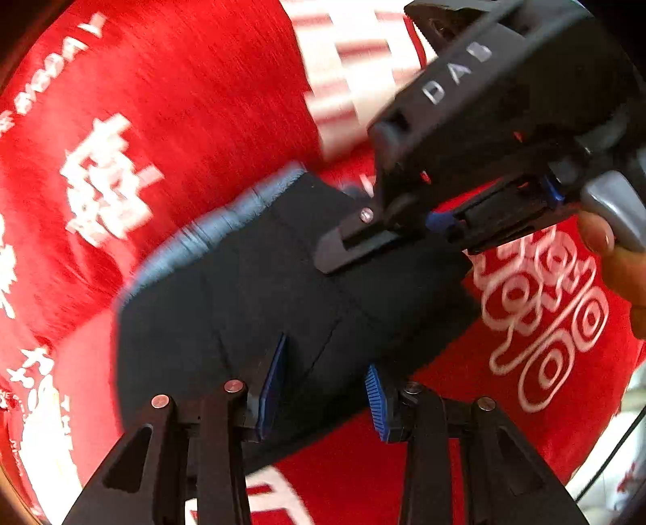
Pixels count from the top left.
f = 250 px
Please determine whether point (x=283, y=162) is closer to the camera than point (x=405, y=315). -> No.
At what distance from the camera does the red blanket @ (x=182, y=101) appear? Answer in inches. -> Roughly 6.3 in.
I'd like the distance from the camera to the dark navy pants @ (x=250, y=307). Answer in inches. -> Roughly 5.7 in.
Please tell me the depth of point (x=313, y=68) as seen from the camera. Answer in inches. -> Roughly 7.2 in.
